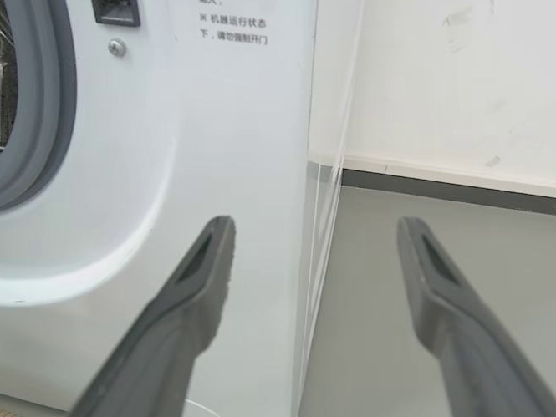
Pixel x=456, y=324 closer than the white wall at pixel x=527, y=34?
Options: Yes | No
Yes
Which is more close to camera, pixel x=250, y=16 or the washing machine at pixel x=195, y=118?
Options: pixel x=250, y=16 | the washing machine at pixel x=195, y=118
pixel x=250, y=16
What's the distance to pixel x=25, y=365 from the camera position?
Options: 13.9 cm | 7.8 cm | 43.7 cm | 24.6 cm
43.7 cm
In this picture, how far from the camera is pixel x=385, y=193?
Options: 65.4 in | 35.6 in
35.6 in
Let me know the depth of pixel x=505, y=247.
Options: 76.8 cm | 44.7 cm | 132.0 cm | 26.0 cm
76.8 cm
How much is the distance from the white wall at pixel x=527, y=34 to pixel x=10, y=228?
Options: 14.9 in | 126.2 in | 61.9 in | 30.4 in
30.4 in
